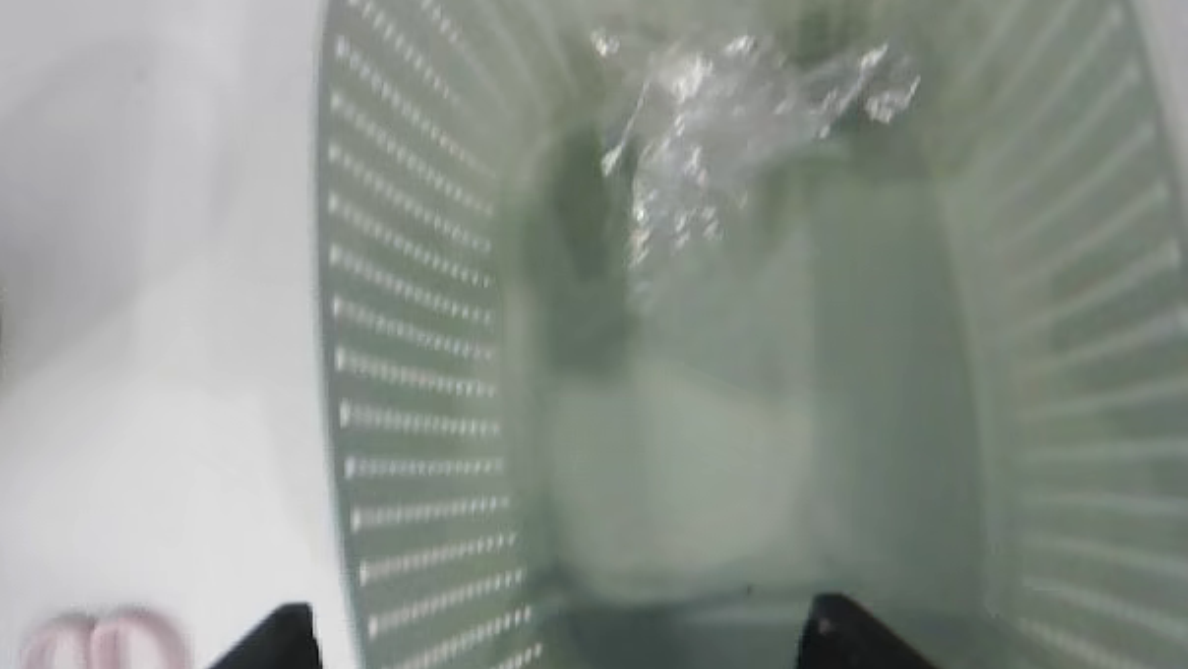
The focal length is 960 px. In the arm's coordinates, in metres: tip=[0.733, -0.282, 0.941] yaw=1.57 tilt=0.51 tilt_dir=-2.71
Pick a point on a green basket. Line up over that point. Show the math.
Green basket: pixel (423, 382)
Where the gripper would land: (665, 532)
Error right in the picture ≈ -0.057 m
Error up in the picture ≈ 0.040 m
Picture right, in the arm's axes = (cos(yaw), sin(yaw)) = (cos(1.57), sin(1.57)) = (0.001, 1.000)
Picture up, in the arm's axes = (-sin(yaw), cos(yaw)) = (-1.000, 0.001)
Move = error right × picture right + error up × picture up = -0.057 × (0.001, 1.000) + 0.040 × (-1.000, 0.001) = (-0.040, -0.057) m
New position = tip + move = (0.733, -0.282) + (-0.040, -0.057) = (0.693, -0.339) m
Distance to move = √((-0.040)² + (-0.057)²) = 0.070 m
Already lined up (within 0.02 m)? 0.070 ≥ 0.02, so no
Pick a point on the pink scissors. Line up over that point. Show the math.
Pink scissors: pixel (103, 668)
Where the gripper would land: (665, 532)
Error right in the picture ≈ -0.176 m
Error up in the picture ≈ -0.044 m
Picture right, in the arm's axes = (cos(yaw), sin(yaw)) = (cos(1.57), sin(1.57)) = (0.001, 1.000)
Picture up, in the arm's axes = (-sin(yaw), cos(yaw)) = (-1.000, 0.001)
Move = error right × picture right + error up × picture up = -0.176 × (0.001, 1.000) + (-0.044) × (-1.000, 0.001) = (0.044, -0.176) m
New position = tip + move = (0.733, -0.282) + (0.044, -0.176) = (0.777, -0.458) m
Distance to move = √(0.044² + (-0.176)²) = 0.181 m
Already lined up (within 0.02 m)? 0.181 ≥ 0.02, so no
